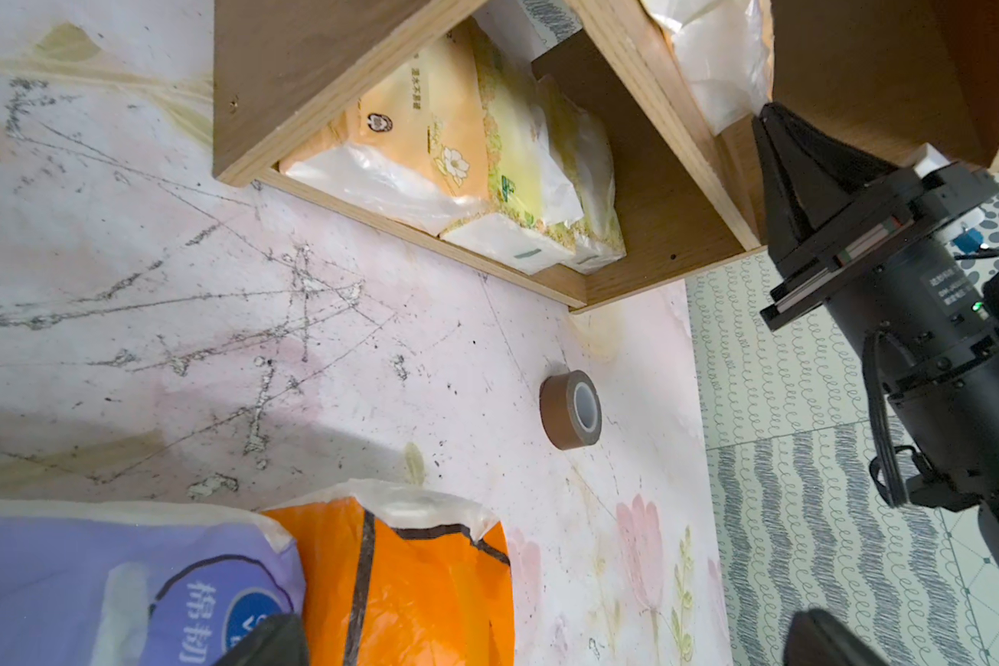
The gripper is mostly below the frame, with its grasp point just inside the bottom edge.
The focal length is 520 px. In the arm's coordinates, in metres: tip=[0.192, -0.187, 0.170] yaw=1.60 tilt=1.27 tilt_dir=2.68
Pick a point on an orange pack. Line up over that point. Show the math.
Orange pack: at (409, 618)
Going straight down, the gripper lands at: (152, 658)
Gap right in the picture ≈ 0.039 m
Gap up in the picture ≈ 0.010 m
Picture right, in the arm's axes = (cos(yaw), sin(yaw)) = (cos(1.60), sin(1.60)) = (-0.029, 1.000)
Picture up, in the arm's axes = (-sin(yaw), cos(yaw)) = (-1.000, -0.029)
Move = gap right * picture right + gap up * picture up = 0.039 * (-0.029, 1.000) + 0.010 * (-1.000, -0.029) = (-0.011, 0.039) m
Goal = tip + move = (0.192, -0.187) + (-0.011, 0.039) = (0.181, -0.148) m
Length of the move = sqrt((-0.011)^2 + 0.039^2) = 0.041 m
Lined up to begin with (within 0.02 m)? 0.041 >= 0.02, so no
